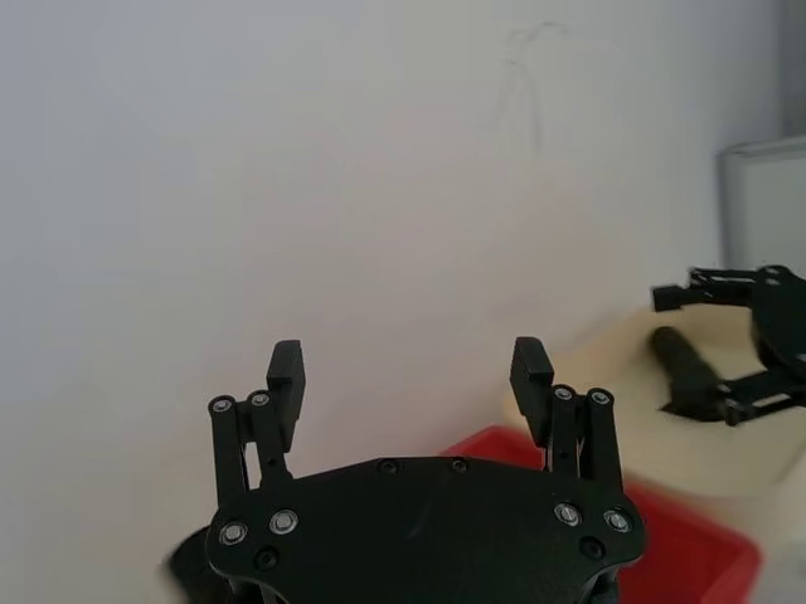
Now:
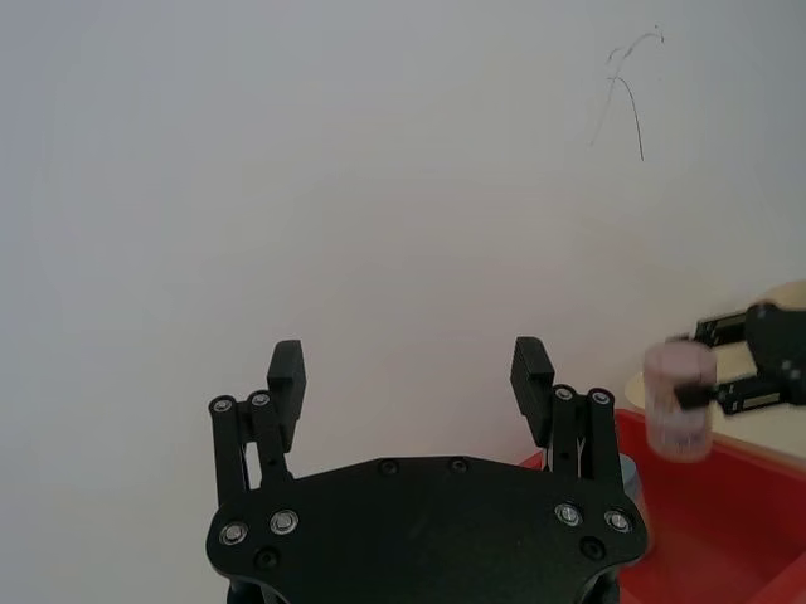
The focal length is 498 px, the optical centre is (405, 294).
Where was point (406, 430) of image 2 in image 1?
[173, 473]
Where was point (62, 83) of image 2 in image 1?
out of view
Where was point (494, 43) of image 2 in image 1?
out of view
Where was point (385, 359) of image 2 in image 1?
[147, 374]
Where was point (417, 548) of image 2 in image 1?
on the gripper
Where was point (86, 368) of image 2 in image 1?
out of view
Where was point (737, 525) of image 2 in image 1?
hidden
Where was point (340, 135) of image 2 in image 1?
[90, 34]
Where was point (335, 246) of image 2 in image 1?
[70, 202]
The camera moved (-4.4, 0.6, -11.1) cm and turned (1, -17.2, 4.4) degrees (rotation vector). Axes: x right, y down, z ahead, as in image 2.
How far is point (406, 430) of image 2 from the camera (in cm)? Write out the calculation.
Same point in image 1: (173, 473)
Lens distortion: small
With the camera's turn undone = (173, 473) rotated by (-1, 17.2, -4.4) degrees = (349, 478)
Parallax in x = 349 - 406 = -57 px
Pixels from centre = 349 - 405 = -56 px
Depth = (focal length * move right - pixels from centre * move ahead) / parallax = (498 * (-4.4) - (-56) * (-11.1)) / (-57) = (-2191.2 - 621.6) / (-57) = -2812.8 / (-57) = 49.3 cm
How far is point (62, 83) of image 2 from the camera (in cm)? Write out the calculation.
Same point in image 1: out of view, so can't triangulate
Depth by eye: about 36.1 cm
